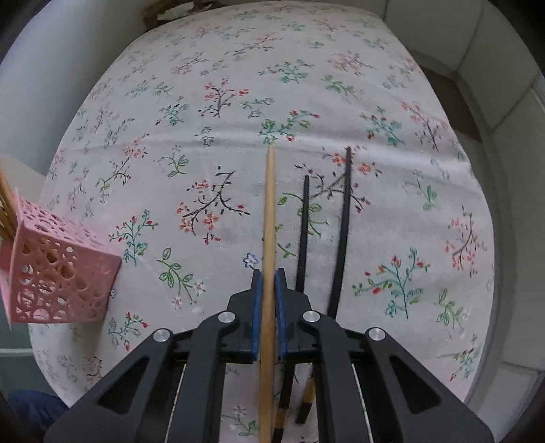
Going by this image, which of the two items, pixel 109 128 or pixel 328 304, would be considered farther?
pixel 109 128

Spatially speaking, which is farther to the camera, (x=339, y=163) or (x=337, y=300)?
(x=339, y=163)

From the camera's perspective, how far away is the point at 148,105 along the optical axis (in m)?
0.187

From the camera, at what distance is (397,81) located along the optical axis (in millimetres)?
155

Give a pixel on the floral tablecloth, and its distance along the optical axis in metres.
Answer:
(273, 102), 0.162 metres

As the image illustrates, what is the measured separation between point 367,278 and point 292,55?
0.769ft

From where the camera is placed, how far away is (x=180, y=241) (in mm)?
140

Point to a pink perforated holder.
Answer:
(58, 269)

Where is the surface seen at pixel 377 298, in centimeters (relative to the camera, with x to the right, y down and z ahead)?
(6.8, 4.5, 11.3)

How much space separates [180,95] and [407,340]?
0.980 ft

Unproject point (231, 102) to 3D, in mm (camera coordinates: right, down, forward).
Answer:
(-34, -114, 168)

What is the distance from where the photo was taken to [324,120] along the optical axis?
15.2cm

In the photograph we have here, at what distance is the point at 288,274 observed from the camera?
0.411 feet

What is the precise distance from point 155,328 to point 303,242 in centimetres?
12.4

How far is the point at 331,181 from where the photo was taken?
0.137 m

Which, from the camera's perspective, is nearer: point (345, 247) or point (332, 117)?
point (345, 247)

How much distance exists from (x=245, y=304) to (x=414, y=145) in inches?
6.86

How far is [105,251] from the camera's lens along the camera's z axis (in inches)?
5.04

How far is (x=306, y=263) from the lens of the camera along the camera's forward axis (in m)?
0.126
